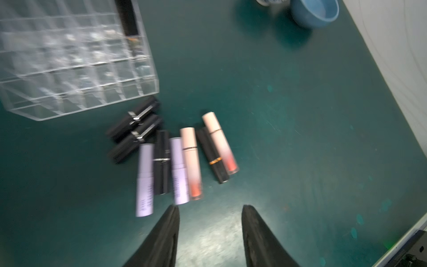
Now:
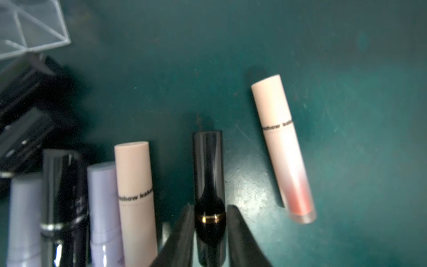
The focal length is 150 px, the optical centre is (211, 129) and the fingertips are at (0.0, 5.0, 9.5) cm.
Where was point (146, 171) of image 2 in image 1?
[194, 138]
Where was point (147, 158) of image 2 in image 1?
[194, 133]
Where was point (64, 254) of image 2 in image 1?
[164, 172]
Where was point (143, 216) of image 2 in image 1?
[195, 156]
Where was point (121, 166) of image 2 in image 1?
[185, 135]
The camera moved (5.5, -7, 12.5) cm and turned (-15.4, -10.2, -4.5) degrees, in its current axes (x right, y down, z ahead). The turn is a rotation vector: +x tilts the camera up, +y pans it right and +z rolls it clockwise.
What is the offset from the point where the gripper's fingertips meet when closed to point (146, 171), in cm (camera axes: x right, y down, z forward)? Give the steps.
In image 1: (194, 138)
Lens distortion: small
Without the rotation = (194, 138) rotated by (15.4, 10.2, 4.5) degrees = (222, 97)
Parallax in x = 222 - 146 = 76 px
Pixels from centre = 222 - 211 = 11 px
Depth = (focal length * move right - pixels from centre * move ahead) / parallax = (150 * 5.5 - 11 * 12.5) / 76 = (825 - 137.5) / 76 = 687.5 / 76 = 9.0 cm
Right of the camera = (x - centre x) * depth / focal length = (146 - 211) * 9.0 / 150 = -3.9 cm
Down from the camera = (y - centre y) * depth / focal length = (171 - 129) * 9.0 / 150 = 2.5 cm
Offset = (right, down, depth) - fingertips = (-3.9, 2.5, 9.0) - (0.0, 5.0, 9.5) = (-3.9, -2.5, -0.5) cm
Between the fingers? no
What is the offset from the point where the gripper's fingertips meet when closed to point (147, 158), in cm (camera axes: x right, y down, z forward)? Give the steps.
In image 1: (194, 133)
Lens distortion: small
Without the rotation = (194, 133) rotated by (15.4, 10.2, 4.5) degrees = (222, 92)
Parallax in x = 222 - 147 = 75 px
Pixels from centre = 222 - 211 = 11 px
Depth = (focal length * move right - pixels from centre * move ahead) / parallax = (150 * 5.5 - 11 * 12.5) / 75 = (825 - 137.5) / 75 = 687.5 / 75 = 9.2 cm
Right of the camera = (x - centre x) * depth / focal length = (147 - 211) * 9.2 / 150 = -3.9 cm
Down from the camera = (y - centre y) * depth / focal length = (158 - 129) * 9.2 / 150 = 1.8 cm
Offset = (right, down, depth) - fingertips = (-3.9, 1.8, 9.2) - (0.0, 5.0, 9.5) = (-3.9, -3.2, -0.3) cm
Between the fingers? no
